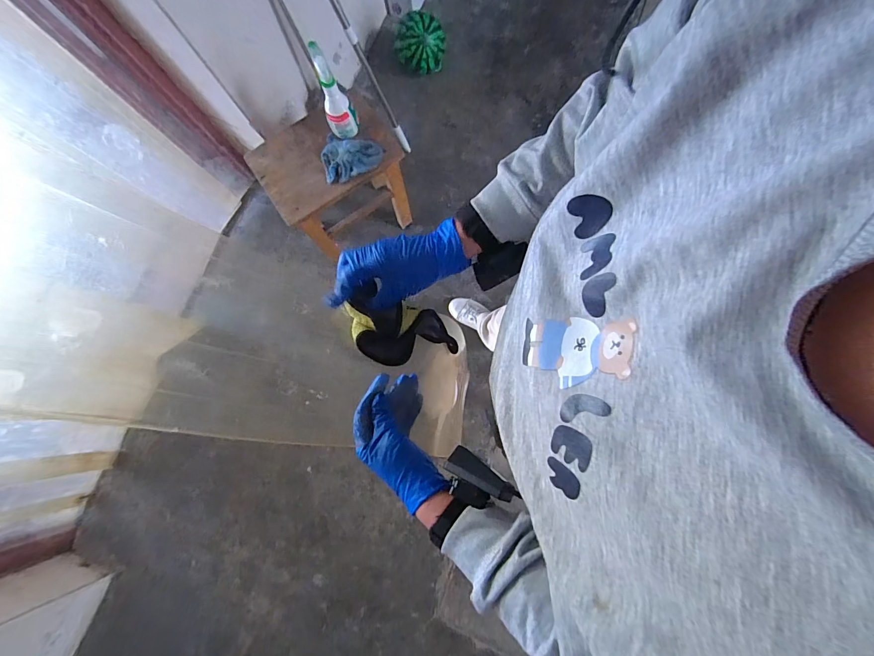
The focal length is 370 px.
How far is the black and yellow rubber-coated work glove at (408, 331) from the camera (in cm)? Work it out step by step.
Opposite edges: (352, 338), (458, 343)
True size ≈ 14.0 cm
Size in the image = sqrt((458 - 352)^2 + (343 - 338)^2) = 106 px
Depth = focal length * true size / size in the image = 370 * 14.0 / 106 = 48.9 cm
